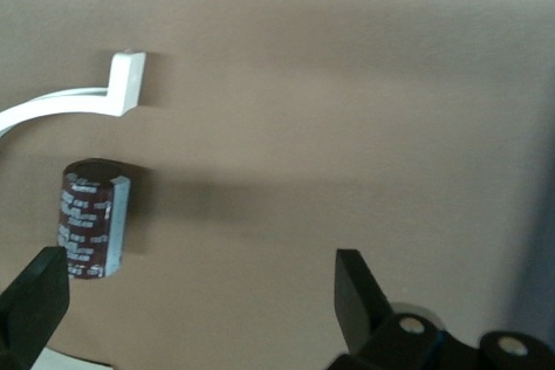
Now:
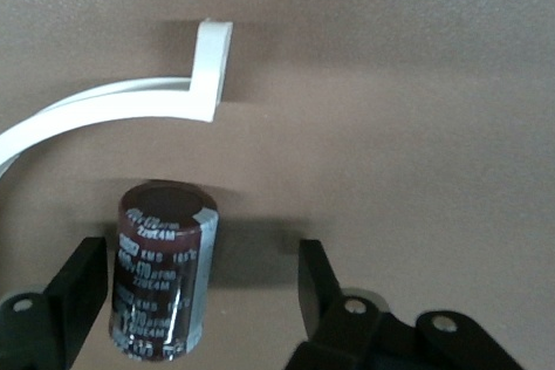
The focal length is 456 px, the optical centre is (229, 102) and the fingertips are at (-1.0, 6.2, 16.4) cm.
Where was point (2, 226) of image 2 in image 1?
out of view
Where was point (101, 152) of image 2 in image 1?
[56, 137]
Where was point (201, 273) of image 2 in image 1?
[116, 218]
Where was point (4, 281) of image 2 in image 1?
out of view
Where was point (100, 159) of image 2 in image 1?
[55, 141]
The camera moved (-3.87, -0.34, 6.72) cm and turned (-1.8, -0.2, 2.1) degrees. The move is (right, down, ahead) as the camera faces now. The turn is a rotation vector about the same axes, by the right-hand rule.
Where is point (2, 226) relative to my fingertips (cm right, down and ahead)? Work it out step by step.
In image 1: out of view, so can't triangulate
Estimated depth: about 15.7 cm
Right of the camera = (x - centre x) * depth / focal length = (2 - 229) * 15.7 / 456 = -7.8 cm
Down from the camera = (y - centre y) * depth / focal length = (226 - 102) * 15.7 / 456 = 4.3 cm
Offset = (right, down, depth) - fingertips = (-7.8, 4.3, 15.7) - (-1.0, 6.2, 16.4) = (-6.8, -1.9, -0.7) cm
Is that point where the fingertips would close? no
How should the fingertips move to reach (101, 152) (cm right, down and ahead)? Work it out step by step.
In image 1: (56, 137)
Lens distortion: small
With the camera's turn undone = (56, 137) rotated by (1.8, 0.2, -2.1) degrees = (59, 129)
Shift in x = 59 - 101 = -42 px
Pixels from centre = 59 - 229 = -170 px
Depth = (focal length * move right - pixels from centre * move ahead) / shift = (456 * (-3.87) - (-170) * 6.72) / (-42) = (-1764.72 - (-1142.4)) / (-42) = -622.32 / (-42) = 14.8 cm
Right of the camera = (x - centre x) * depth / focal length = (101 - 229) * 14.8 / 456 = -4.2 cm
Down from the camera = (y - centre y) * depth / focal length = (152 - 102) * 14.8 / 456 = 1.6 cm
Offset = (right, down, depth) - fingertips = (-4.2, 1.6, 14.8) - (-1.0, 6.2, 16.4) = (-3.2, -4.6, -1.6) cm
Is that point where the fingertips would close? no
